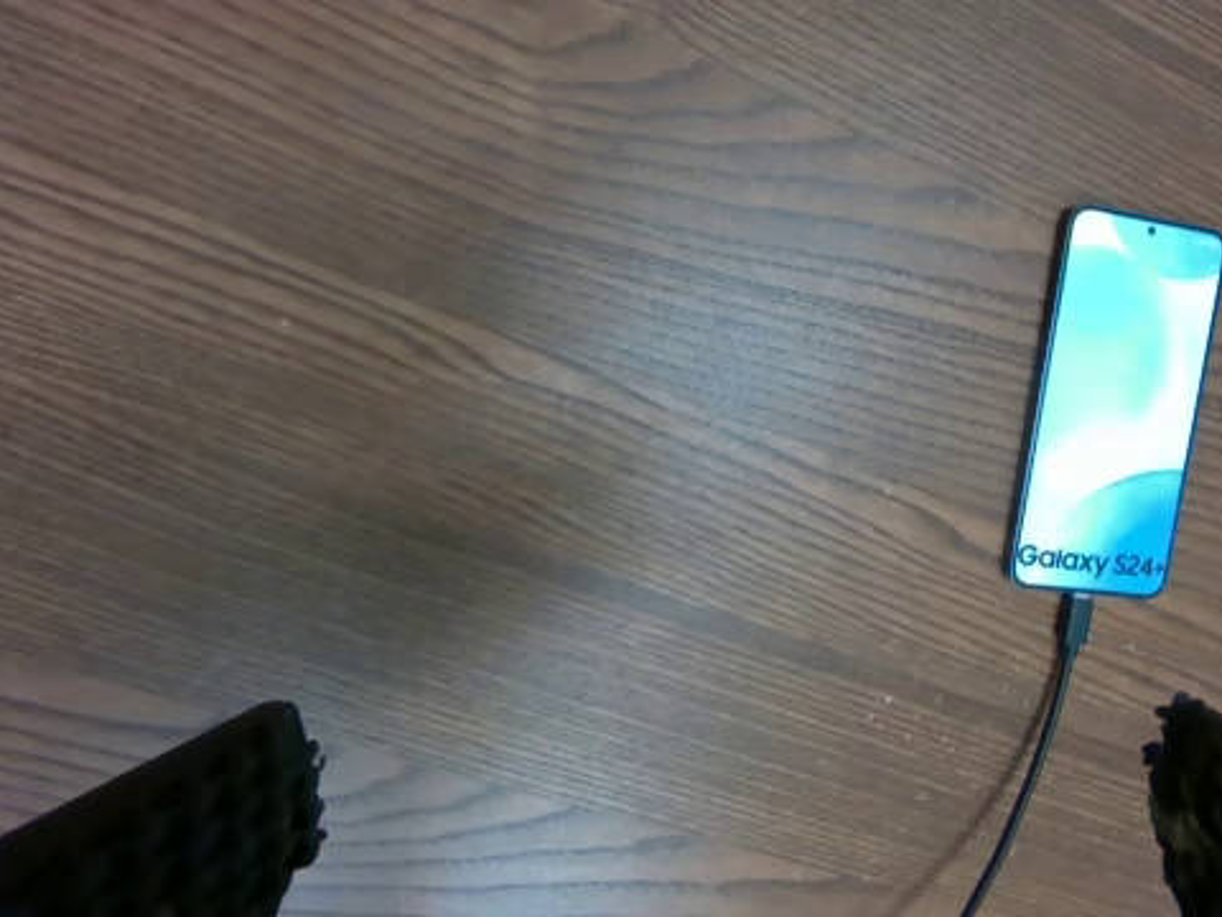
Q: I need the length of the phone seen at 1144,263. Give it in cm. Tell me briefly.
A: In real life, the phone seen at 1144,263 is about 15.6 centimetres long.
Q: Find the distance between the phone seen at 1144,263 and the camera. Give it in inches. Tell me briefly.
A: The phone seen at 1144,263 has a depth from the camera of 13.3 inches.
